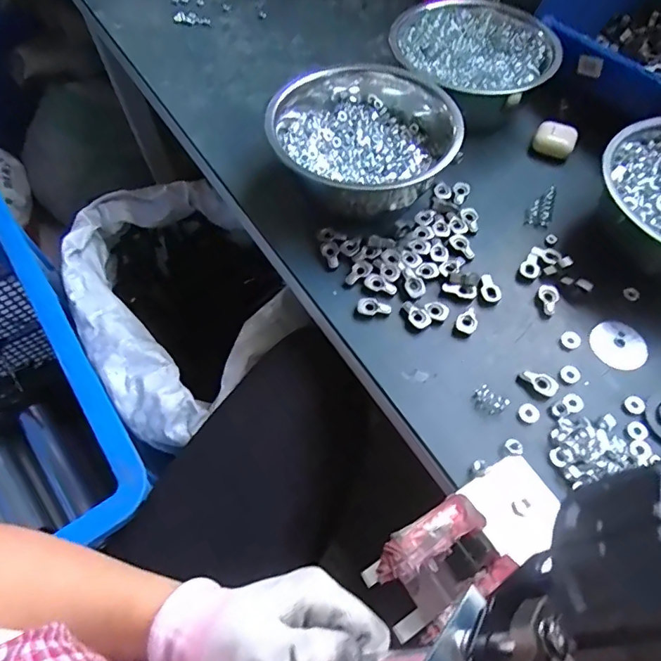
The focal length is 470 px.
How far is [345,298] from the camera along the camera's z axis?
434 mm

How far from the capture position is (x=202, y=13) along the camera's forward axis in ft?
2.042

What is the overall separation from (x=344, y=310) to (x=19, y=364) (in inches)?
32.28

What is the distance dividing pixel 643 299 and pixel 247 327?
415 millimetres

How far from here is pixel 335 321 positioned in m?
0.427

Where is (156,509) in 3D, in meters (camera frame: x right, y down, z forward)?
(-0.179, 0.184, 0.485)

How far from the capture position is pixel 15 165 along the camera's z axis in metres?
1.101

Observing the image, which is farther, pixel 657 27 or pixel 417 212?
pixel 657 27

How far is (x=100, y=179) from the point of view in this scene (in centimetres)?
102.0

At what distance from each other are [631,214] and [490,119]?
0.201m

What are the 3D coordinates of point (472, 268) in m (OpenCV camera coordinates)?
(0.135, -0.058, 0.448)

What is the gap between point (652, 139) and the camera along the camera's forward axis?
448 mm

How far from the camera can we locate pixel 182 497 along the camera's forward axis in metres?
0.495

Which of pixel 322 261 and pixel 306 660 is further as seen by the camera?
pixel 322 261

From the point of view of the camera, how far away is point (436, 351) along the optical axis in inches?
16.22

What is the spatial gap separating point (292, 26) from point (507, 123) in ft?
1.029

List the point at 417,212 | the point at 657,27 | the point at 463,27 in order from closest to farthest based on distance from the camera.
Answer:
the point at 417,212
the point at 463,27
the point at 657,27

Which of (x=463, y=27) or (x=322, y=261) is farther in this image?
(x=463, y=27)

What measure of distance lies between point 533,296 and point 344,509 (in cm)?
31.4

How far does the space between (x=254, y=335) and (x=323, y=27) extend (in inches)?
16.03

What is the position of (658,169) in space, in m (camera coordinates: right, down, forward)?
(0.310, -0.152, 0.445)

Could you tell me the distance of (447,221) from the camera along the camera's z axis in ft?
1.543

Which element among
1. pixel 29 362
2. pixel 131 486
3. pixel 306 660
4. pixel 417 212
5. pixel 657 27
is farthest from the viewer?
pixel 29 362
